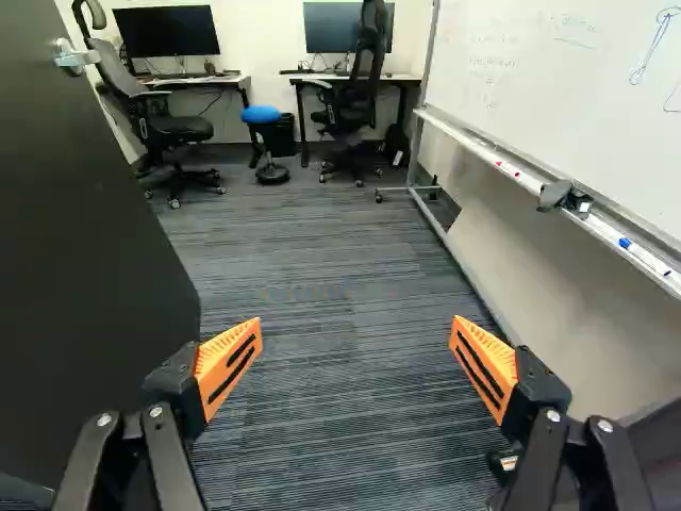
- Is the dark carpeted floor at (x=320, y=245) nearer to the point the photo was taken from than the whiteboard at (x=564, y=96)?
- Nope.
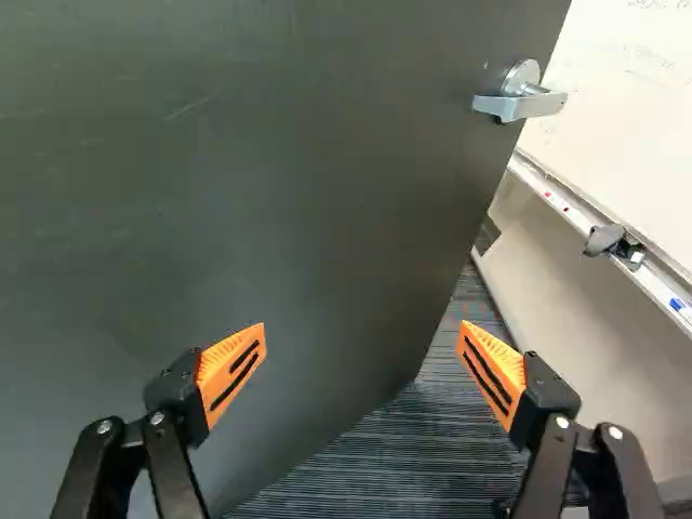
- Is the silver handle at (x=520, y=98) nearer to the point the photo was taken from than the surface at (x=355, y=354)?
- Yep.
